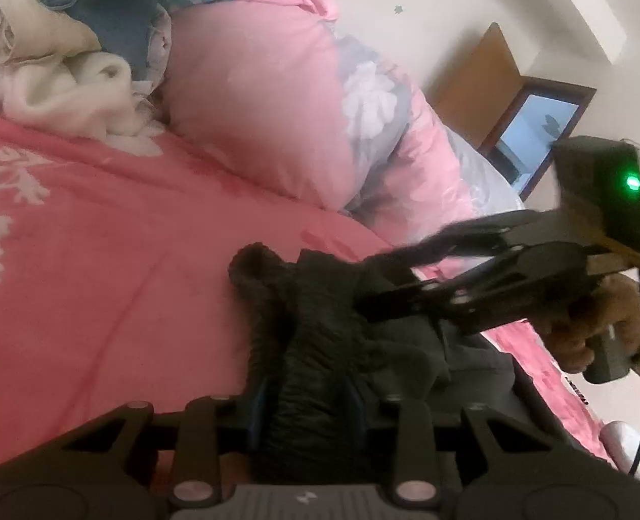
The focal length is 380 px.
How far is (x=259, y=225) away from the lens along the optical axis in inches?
15.37

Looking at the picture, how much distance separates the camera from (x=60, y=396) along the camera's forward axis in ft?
0.327

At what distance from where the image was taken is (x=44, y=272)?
140 mm

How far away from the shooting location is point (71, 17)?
231 millimetres

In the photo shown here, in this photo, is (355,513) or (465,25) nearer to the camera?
(355,513)

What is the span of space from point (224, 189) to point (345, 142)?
21.3 centimetres

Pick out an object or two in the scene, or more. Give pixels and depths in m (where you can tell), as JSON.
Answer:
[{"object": "red flowered bedspread", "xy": [48, 261], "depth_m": 0.148}, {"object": "bulky pink quilt", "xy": [277, 98], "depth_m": 0.470}, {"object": "black garment", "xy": [317, 311]}]

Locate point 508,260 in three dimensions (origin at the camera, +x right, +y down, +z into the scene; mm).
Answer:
(106, -2, 194)

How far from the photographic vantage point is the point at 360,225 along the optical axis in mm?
678

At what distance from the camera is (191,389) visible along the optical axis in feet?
0.473

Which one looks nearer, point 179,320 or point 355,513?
point 355,513

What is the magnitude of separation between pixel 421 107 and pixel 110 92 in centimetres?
50.1

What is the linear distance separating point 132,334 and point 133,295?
1.16 inches

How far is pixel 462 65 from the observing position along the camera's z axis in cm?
255.0

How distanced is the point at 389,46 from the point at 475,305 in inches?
110.08

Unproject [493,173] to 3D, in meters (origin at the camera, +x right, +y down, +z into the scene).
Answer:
(0.365, -0.188, 0.723)

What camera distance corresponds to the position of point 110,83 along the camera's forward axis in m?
0.284

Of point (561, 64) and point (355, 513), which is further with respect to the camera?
point (561, 64)
